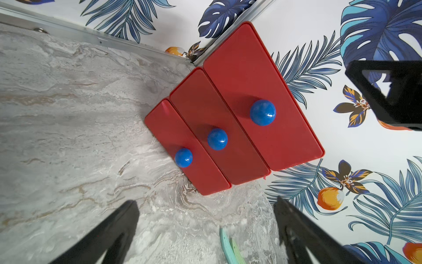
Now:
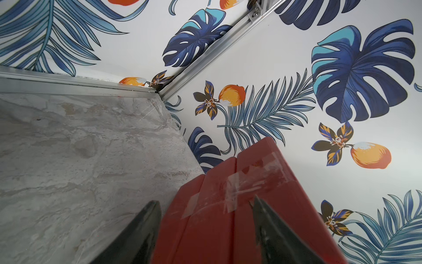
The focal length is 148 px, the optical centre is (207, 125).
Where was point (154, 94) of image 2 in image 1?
[190, 63]
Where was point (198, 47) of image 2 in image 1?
[228, 17]
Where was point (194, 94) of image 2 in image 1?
hidden
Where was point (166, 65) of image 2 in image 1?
[200, 35]
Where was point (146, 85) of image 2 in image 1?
[184, 55]
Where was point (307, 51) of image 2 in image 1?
[338, 12]
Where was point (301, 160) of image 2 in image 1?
[322, 121]
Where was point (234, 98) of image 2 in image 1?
hidden
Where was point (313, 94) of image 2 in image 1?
[340, 57]
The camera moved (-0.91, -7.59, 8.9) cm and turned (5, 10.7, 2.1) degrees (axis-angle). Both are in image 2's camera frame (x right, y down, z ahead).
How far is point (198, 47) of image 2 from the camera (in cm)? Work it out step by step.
In image 1: (228, 17)
Lens distortion: small, but non-square pixels can throw off triangulation
Depth ≈ 44.3 cm
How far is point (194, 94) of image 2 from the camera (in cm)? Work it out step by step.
In image 1: hidden, so can't triangulate
Depth ≈ 52.2 cm
